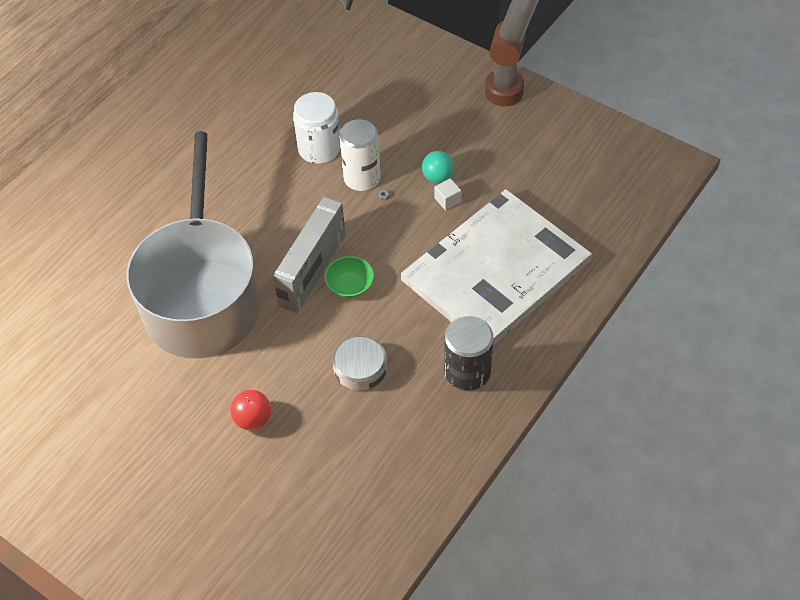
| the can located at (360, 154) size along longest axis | 0.4 feet. |
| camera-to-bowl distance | 6.4 feet. |
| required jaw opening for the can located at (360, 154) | 0.2 feet. |
